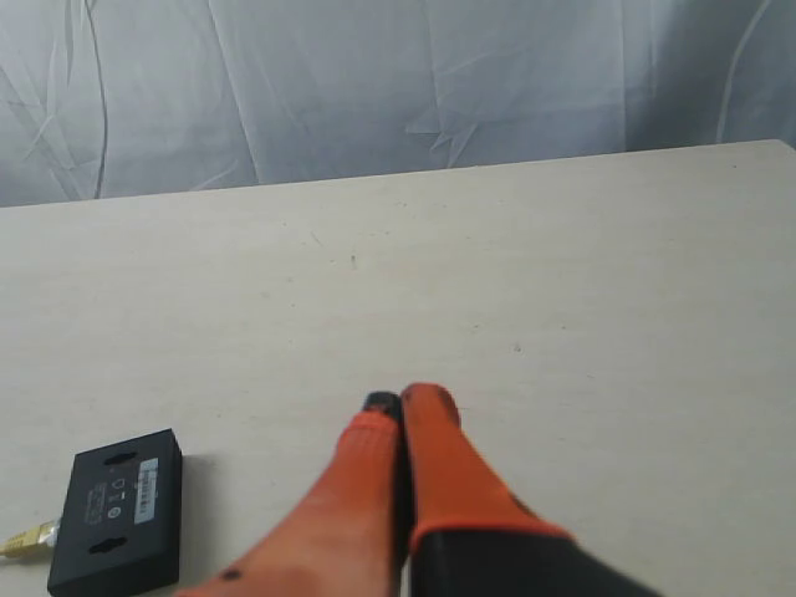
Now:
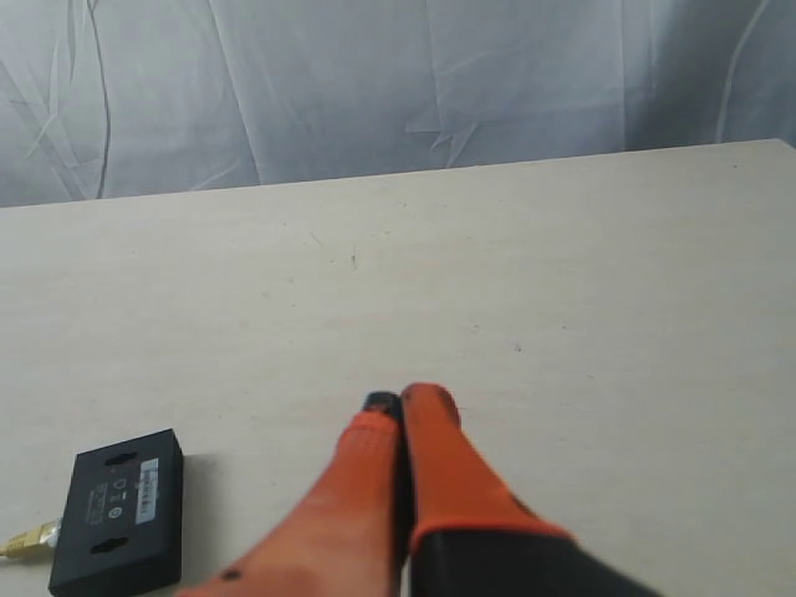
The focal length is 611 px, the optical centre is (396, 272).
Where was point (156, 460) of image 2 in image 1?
[155, 460]
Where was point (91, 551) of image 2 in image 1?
[89, 551]
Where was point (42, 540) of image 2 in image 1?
[41, 540]
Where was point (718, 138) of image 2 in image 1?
[718, 139]
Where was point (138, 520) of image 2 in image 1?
[137, 520]
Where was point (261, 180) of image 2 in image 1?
[260, 181]
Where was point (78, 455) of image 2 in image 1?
[77, 455]
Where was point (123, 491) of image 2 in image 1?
[122, 491]
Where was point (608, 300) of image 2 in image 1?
[610, 299]
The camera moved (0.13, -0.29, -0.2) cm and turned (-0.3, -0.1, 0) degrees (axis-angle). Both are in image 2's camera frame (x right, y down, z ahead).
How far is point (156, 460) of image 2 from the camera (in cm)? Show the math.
In image 1: (155, 460)
Lens distortion: small
With the camera's turn undone = (155, 460) rotated by (0.3, 0.1, 0) degrees = (157, 456)
Parallax in y = 456 - 460 = -4 px, too small to triangulate
Depth: about 33.1 cm
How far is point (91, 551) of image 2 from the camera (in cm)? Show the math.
In image 1: (89, 551)
Lens distortion: small
With the camera's turn undone = (89, 551) rotated by (0.3, 0.1, 0) degrees = (91, 547)
Parallax in y = 547 - 551 = -4 px, too small to triangulate
Depth: about 28.8 cm
